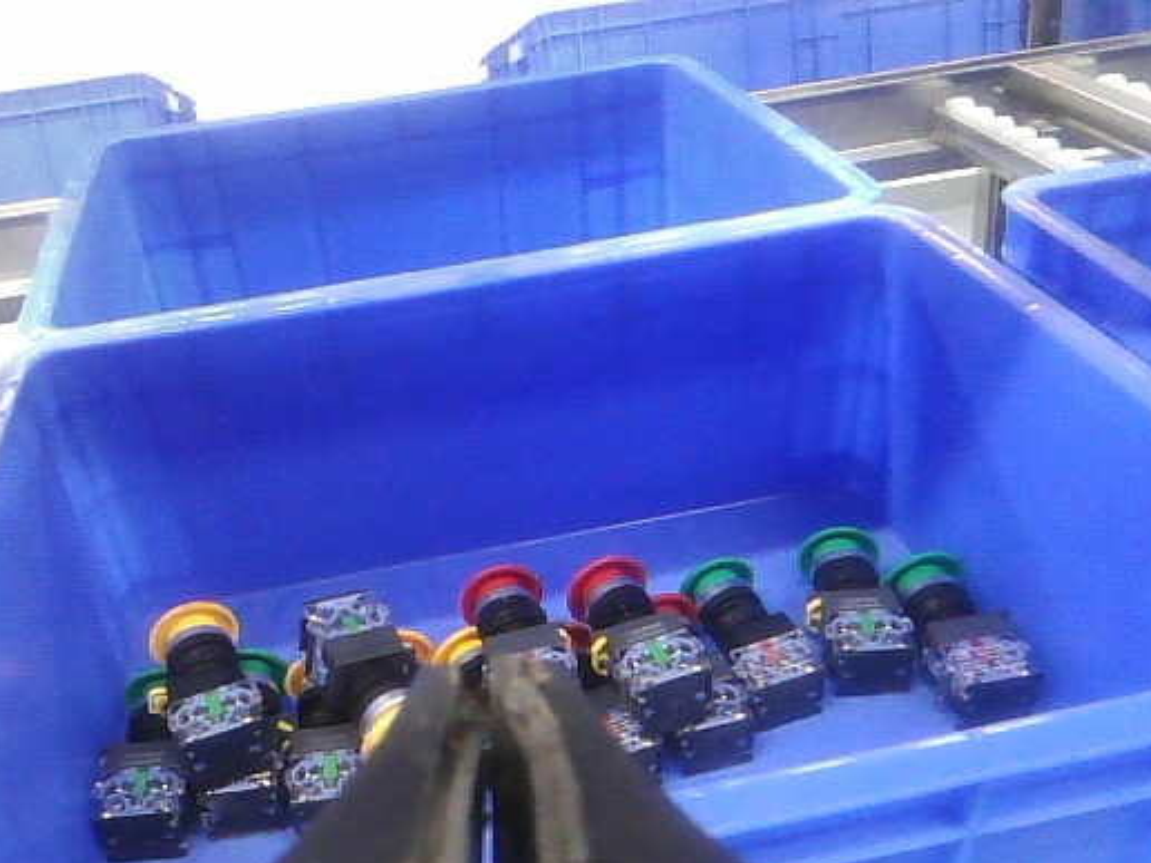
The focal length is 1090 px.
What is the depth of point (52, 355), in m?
0.485
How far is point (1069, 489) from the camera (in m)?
0.424
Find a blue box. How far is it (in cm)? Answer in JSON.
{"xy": [210, 212], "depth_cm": 79.0}
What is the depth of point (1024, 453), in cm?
44.7
